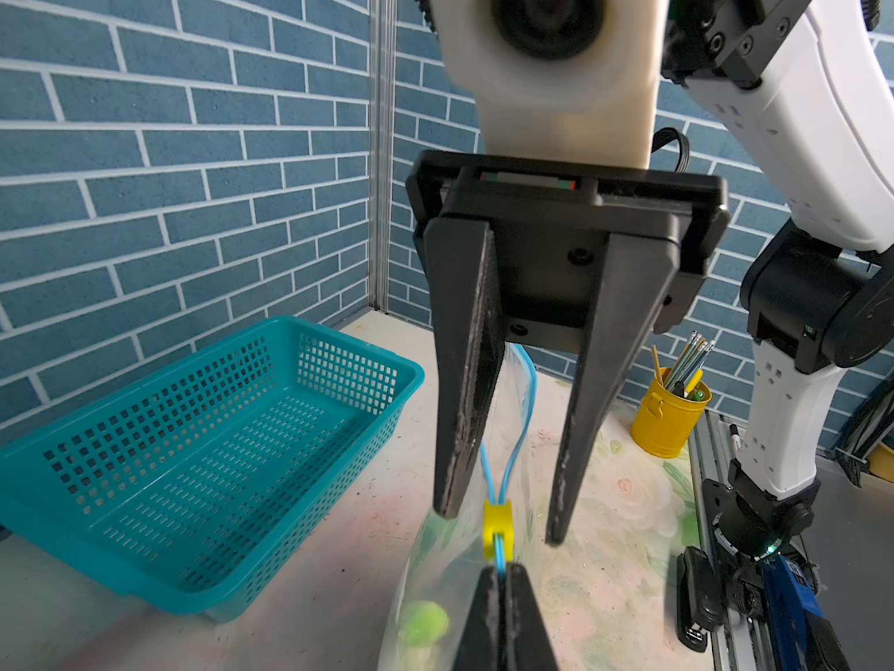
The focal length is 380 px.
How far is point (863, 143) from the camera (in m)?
0.205
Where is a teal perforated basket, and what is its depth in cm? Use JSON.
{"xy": [203, 436], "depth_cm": 50.2}
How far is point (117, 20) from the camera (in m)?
0.366
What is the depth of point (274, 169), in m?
0.574
